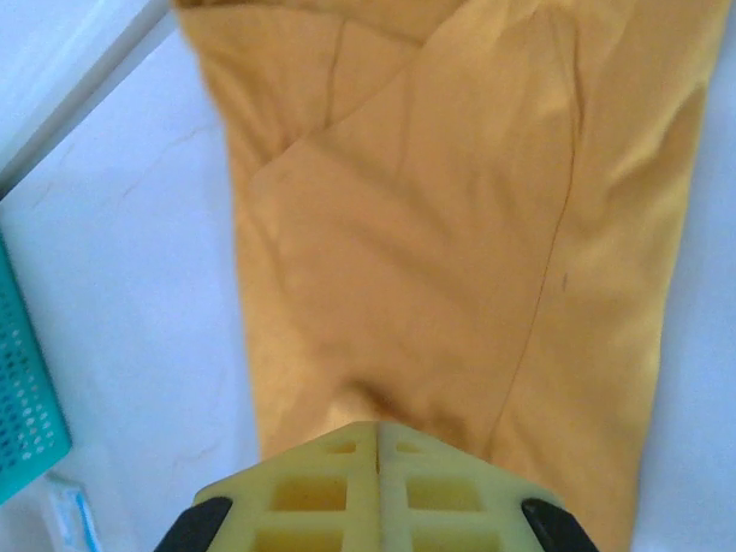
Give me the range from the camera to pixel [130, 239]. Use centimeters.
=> 37.4 centimeters.
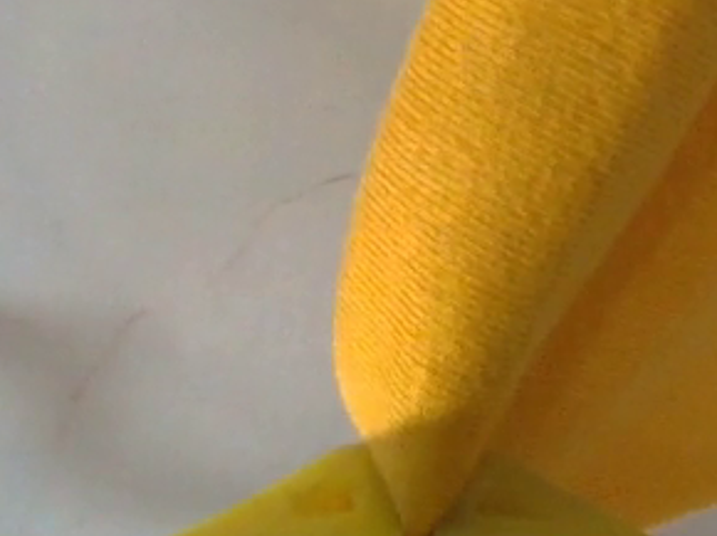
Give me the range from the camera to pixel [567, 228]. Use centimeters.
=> 7.6 centimeters.
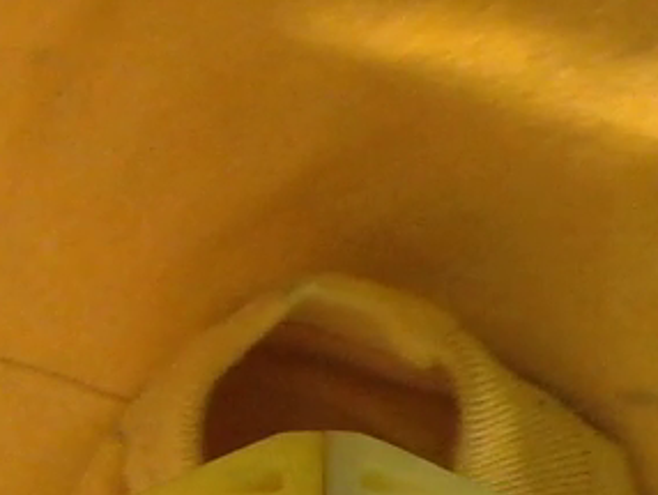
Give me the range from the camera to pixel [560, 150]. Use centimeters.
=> 11.5 centimeters.
